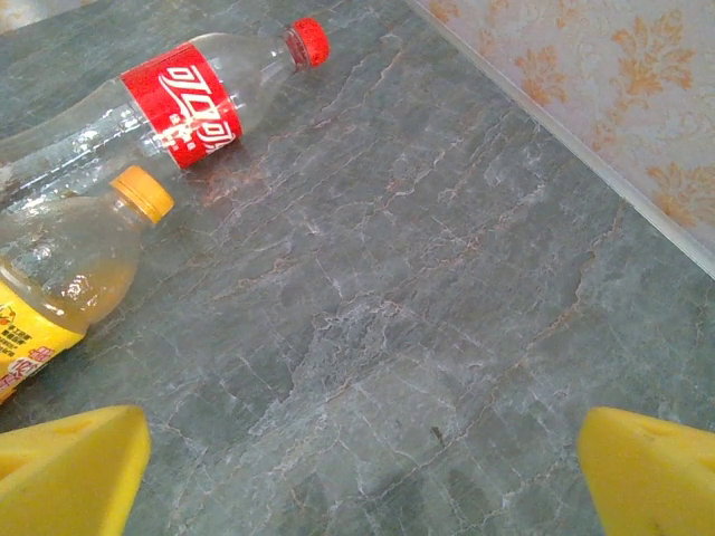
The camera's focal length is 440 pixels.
What about the red-labelled bottle at column 179, row 94, within 40 centimeters of the jaw tips?
yes
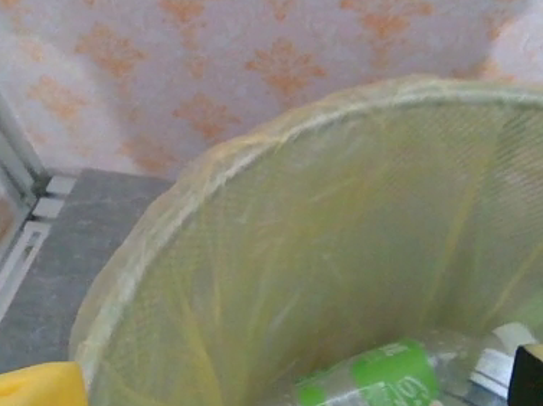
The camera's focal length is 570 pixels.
What about the bin at column 310, row 209, within 30 centimeters of the jaw tips?
yes
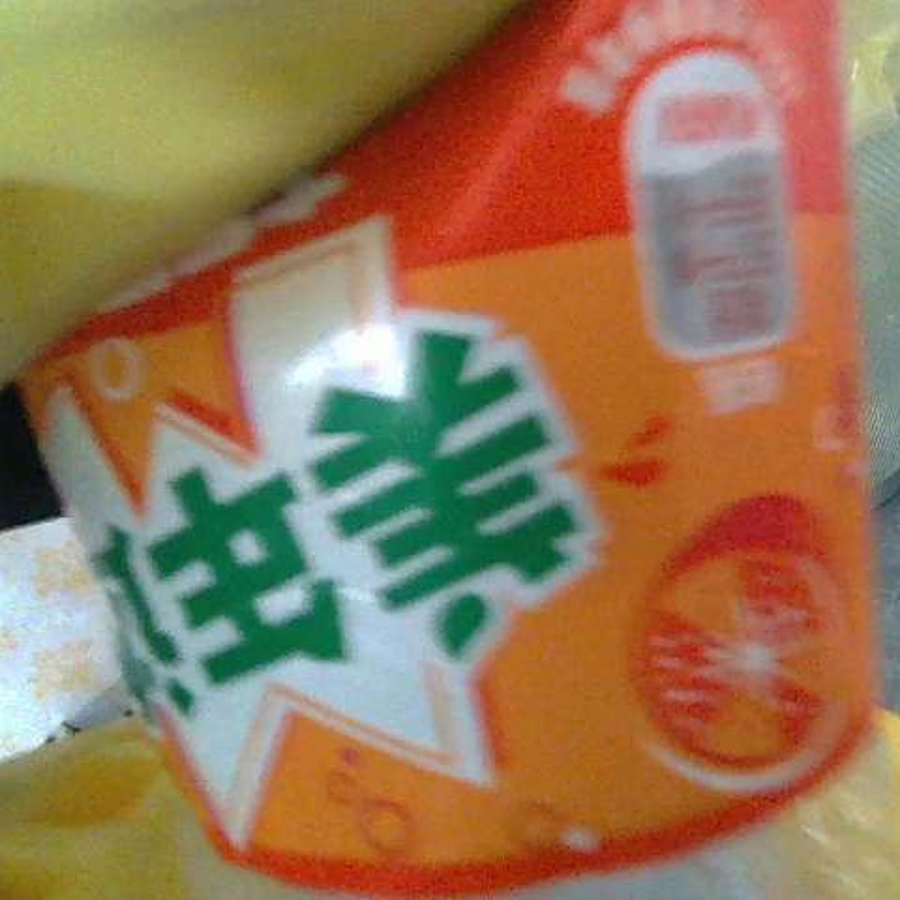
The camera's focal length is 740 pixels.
What about the orange-labelled bottle at column 488, row 525, within 7.3 centimeters of the jaw tips?
yes
